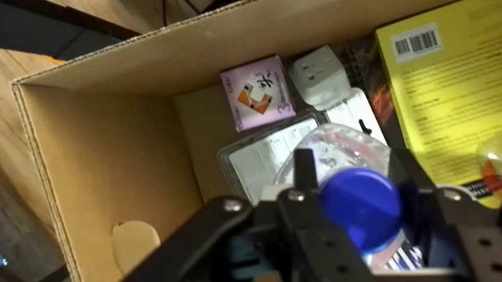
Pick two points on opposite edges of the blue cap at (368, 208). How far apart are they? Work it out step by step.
Actual size ~ 2.9 cm
Endpoints: (336, 173), (394, 237)
Size in the image = sqrt((394 - 336)**2 + (237 - 173)**2) = 86 px
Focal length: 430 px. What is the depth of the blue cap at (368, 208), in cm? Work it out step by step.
Depth = focal length * actual size / size in the image = 430 * 2.9 / 86 = 14.5 cm
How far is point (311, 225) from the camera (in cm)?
10.7
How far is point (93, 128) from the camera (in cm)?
30.5
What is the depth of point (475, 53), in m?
0.426
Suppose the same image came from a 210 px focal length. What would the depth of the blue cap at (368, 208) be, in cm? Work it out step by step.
Depth = focal length * actual size / size in the image = 210 * 2.9 / 86 = 7.1 cm
